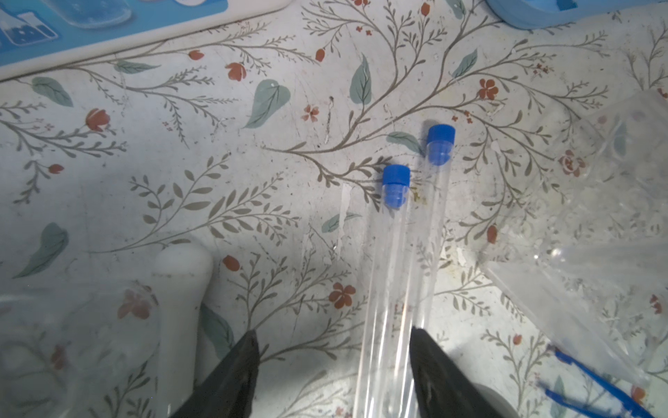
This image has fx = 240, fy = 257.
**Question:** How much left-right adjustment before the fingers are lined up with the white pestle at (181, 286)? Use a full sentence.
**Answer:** With respect to the gripper tips, the lateral displacement of the white pestle at (181, 286) is 66 millimetres to the left.

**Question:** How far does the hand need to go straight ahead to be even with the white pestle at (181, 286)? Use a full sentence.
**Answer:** The remaining forward travel before the fingers are even with the white pestle at (181, 286) is 17 millimetres.

